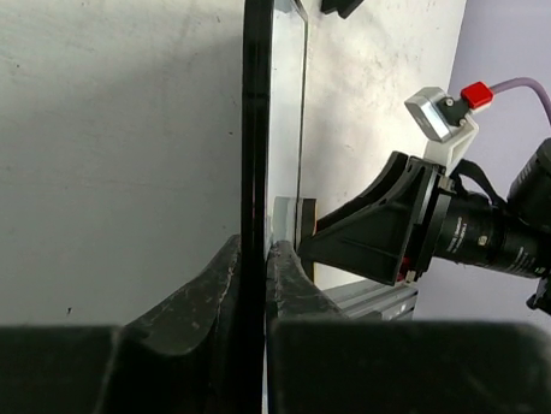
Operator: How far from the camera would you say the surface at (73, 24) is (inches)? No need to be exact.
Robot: Around 8 in
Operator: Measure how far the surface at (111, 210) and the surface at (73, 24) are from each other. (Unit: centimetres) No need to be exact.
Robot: Around 9 cm
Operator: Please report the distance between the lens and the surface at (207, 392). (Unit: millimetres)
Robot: Around 64 mm
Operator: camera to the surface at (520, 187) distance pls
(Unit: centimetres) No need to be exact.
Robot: Around 36 cm
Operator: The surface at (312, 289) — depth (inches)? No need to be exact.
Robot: Around 4 in
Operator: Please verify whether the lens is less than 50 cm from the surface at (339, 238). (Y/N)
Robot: Y
